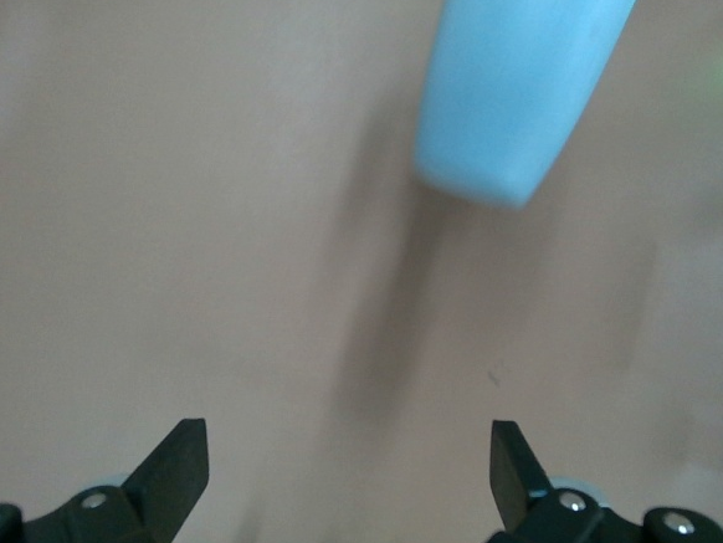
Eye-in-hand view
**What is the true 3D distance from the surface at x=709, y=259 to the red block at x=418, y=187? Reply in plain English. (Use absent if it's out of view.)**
absent

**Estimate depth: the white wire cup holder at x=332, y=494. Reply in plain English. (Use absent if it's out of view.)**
absent

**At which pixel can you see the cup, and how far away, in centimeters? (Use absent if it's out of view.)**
x=523, y=76, 26.3cm

